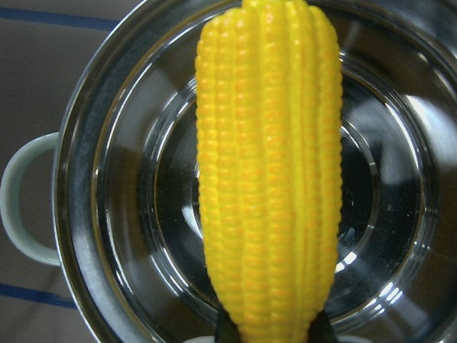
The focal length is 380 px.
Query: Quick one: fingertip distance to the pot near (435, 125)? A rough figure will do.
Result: roughly 16 centimetres
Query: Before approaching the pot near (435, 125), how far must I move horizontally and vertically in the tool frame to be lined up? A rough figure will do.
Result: right 11 centimetres, then up 9 centimetres
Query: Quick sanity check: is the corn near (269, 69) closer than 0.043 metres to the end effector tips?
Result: no
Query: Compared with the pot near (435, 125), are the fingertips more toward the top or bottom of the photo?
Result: bottom
